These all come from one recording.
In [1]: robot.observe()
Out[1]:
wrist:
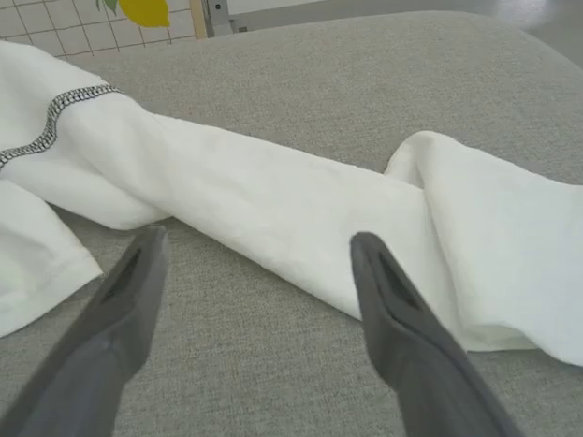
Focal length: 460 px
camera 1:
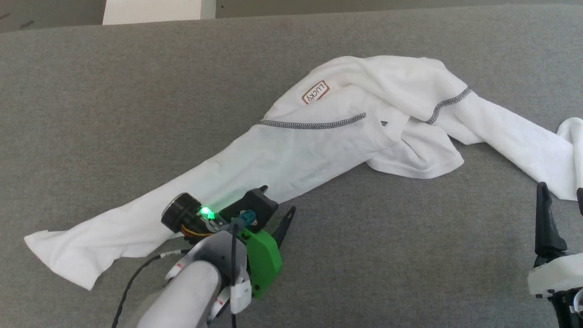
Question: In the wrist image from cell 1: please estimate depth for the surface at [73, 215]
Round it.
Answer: 22 cm.

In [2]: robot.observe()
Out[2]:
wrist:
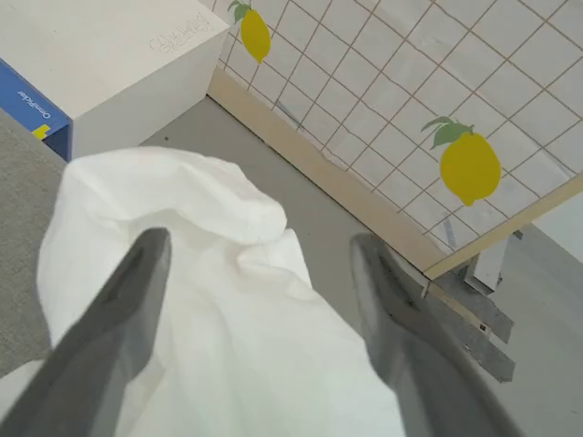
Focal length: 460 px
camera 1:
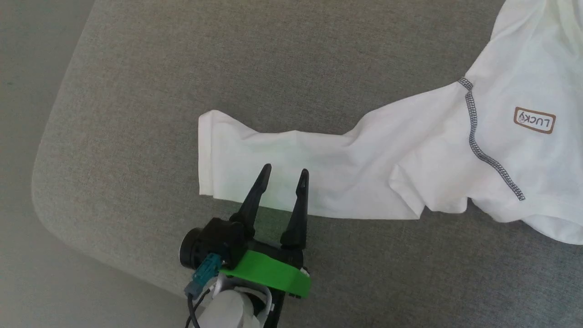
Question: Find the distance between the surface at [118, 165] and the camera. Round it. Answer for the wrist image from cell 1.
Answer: 21 cm.

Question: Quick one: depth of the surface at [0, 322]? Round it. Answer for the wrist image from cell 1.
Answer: 18 cm.

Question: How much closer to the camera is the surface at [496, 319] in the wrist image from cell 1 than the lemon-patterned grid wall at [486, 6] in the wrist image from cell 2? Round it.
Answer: 30 cm.

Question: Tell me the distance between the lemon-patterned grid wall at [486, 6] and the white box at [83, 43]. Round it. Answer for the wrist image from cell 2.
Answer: 45 cm.

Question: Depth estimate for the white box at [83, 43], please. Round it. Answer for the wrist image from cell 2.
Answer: 53 cm.

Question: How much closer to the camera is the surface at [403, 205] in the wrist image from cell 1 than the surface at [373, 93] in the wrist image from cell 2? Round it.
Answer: 39 cm.

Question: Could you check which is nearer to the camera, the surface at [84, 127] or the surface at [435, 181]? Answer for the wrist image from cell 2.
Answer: The surface at [84, 127].

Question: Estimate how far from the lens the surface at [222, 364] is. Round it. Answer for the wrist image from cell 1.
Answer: 17 cm.

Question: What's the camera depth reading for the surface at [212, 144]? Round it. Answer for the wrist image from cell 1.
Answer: 23 cm.

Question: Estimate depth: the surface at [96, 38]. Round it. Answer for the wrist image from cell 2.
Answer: 54 cm.

